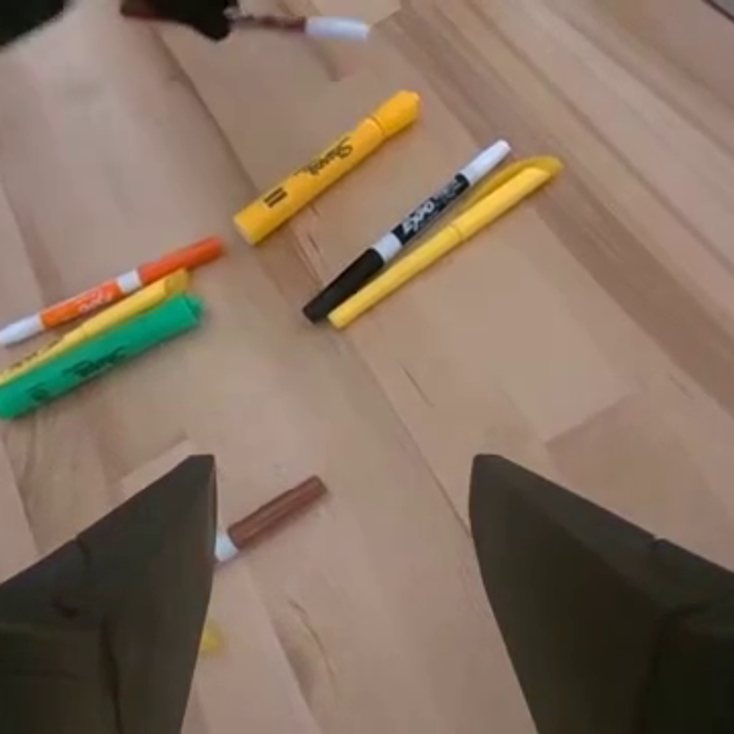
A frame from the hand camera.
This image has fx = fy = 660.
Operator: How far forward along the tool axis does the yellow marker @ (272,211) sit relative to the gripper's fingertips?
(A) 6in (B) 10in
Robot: (B)
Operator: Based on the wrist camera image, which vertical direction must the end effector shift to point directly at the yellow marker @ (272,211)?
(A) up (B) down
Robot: (A)
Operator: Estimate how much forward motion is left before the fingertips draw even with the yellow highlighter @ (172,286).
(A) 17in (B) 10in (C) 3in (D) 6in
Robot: (B)
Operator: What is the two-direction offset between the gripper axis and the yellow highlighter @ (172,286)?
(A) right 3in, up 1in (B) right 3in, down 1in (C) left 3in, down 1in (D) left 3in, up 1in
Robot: (C)
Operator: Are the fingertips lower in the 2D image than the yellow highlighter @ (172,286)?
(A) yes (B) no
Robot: (A)
